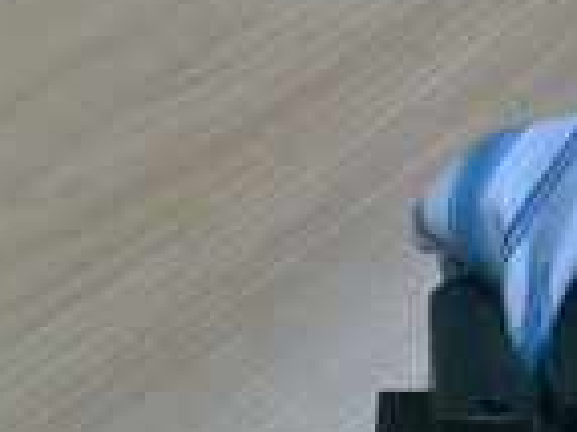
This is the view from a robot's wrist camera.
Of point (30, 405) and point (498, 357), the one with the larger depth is point (30, 405).
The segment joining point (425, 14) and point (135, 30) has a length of 6 cm.
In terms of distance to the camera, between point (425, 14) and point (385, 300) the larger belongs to point (425, 14).
